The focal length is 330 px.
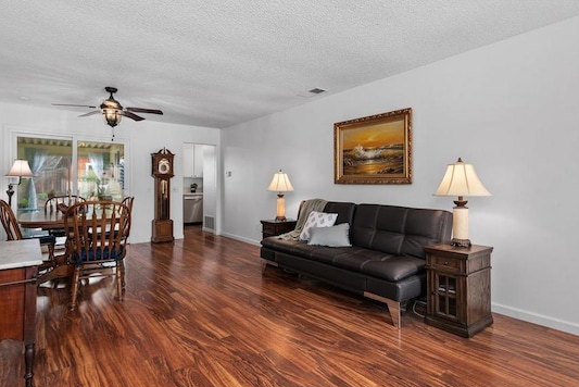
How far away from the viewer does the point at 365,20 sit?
2728mm

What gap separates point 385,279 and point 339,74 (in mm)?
2493

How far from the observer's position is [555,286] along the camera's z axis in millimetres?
2888

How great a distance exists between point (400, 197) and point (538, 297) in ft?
5.31

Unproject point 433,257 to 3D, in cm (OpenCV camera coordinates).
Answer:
(126, 55, 294)

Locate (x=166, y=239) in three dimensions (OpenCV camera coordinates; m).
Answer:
(-2.51, 0.94, 6.62)

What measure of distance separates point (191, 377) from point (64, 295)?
233 centimetres

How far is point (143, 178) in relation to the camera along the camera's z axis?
6.63m

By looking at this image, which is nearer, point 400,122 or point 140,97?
point 400,122

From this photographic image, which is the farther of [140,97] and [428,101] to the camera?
[140,97]

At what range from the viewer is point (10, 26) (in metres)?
2.72

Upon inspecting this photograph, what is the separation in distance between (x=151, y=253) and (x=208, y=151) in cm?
335

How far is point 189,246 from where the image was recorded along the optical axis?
6.26 meters

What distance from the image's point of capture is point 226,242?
6.64 meters

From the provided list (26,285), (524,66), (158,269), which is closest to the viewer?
(26,285)

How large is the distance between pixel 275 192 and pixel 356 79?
104 inches

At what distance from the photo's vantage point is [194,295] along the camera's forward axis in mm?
3534

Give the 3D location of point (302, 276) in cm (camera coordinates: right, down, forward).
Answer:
(16, 107, 425)

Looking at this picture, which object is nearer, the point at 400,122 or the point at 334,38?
the point at 334,38

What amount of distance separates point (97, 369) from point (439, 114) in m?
3.84

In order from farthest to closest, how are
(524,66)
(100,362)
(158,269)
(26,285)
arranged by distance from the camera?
(158,269) → (524,66) → (100,362) → (26,285)

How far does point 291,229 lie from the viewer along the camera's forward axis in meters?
5.20

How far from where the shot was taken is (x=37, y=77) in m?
4.00
